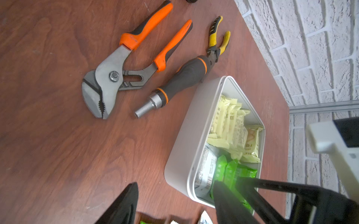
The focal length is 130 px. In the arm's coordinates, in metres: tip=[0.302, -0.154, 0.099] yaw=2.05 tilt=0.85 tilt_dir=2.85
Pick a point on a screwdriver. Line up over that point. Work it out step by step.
Screwdriver: at (184, 79)
Where the gripper would land: (136, 161)
Error right in the picture: about 0.057 m
Error up in the picture: about 0.107 m
Picture right, in the arm's axes = (cos(yaw), sin(yaw)) = (cos(2.05), sin(2.05)) = (-0.461, 0.887)
Picture up, in the arm's axes = (-sin(yaw), cos(yaw)) = (-0.887, -0.461)
Move = error right * picture right + error up * picture up = 0.057 * (-0.461, 0.887) + 0.107 * (-0.887, -0.461) = (-0.121, 0.001) m
Target = tip + move = (0.302, -0.154) + (-0.121, 0.001) = (0.181, -0.153) m
Distance to move = sqrt((-0.121)^2 + 0.001^2) = 0.121 m
Already lined up (within 0.02 m)? 0.121 >= 0.02, so no
